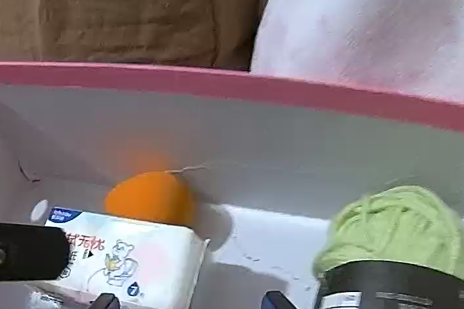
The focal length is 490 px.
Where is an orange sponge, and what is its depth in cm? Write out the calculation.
Pixel: (151, 197)
Edge pixels: (111, 189), (200, 202)
Span in the image = √((200 − 111)² + (202 − 189)²) = 90 px
True span ≈ 5.0 cm
Depth = focal length × true span ÷ span in the image = 490 × 5.0 ÷ 90 = 27.2 cm
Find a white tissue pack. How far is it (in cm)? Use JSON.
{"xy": [135, 265], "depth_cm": 21.5}
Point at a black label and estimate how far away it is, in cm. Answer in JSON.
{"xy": [401, 303], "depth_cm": 16.7}
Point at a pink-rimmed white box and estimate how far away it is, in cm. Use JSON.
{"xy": [229, 86], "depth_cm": 19.8}
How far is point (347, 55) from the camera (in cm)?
20.4
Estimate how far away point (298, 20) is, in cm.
21.9
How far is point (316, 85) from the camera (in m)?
0.183
